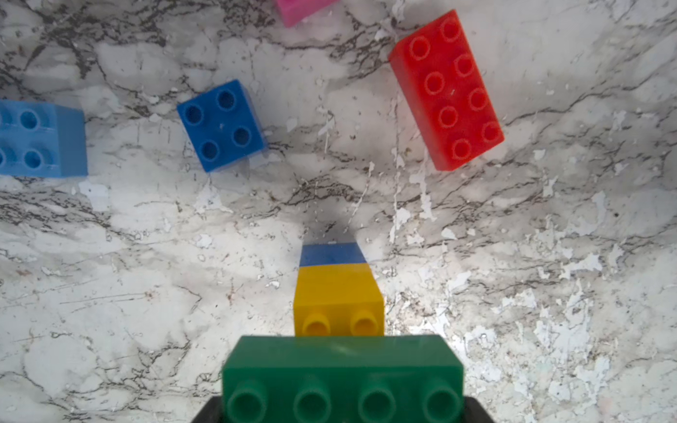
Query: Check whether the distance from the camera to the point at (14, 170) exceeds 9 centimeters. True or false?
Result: True.
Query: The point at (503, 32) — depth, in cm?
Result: 18.1
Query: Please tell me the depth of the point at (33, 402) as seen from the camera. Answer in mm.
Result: 187
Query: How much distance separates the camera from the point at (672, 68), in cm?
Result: 19.0
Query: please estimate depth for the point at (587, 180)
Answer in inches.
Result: 7.7
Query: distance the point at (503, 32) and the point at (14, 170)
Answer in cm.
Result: 25.4
